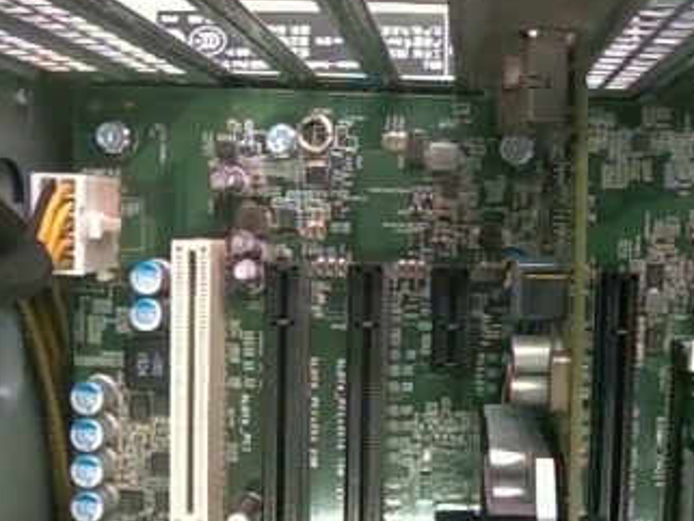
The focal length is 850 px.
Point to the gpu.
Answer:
(522, 509)

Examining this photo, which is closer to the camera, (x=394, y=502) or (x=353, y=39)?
(x=353, y=39)

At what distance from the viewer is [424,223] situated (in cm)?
21.3

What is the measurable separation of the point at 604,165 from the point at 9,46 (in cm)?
13.4

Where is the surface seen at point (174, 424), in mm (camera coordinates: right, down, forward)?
(-41, 39, 212)

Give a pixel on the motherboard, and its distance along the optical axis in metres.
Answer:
[336,199], 0.216 metres

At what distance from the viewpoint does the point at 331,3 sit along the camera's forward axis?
0.440 feet

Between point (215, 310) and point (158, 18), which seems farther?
point (215, 310)

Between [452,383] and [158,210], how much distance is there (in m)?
0.085

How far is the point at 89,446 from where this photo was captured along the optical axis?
22.0 cm

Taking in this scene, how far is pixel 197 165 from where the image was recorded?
22.0cm

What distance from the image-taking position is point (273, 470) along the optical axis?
21.9 cm

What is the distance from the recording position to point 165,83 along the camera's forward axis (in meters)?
0.219

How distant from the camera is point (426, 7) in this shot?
13.8 cm

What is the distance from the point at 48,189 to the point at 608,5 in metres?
0.133

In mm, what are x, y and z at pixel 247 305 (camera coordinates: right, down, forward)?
(-24, 11, 218)

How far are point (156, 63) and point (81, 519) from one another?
112mm

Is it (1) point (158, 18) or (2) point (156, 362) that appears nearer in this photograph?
(1) point (158, 18)

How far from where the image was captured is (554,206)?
0.674 ft
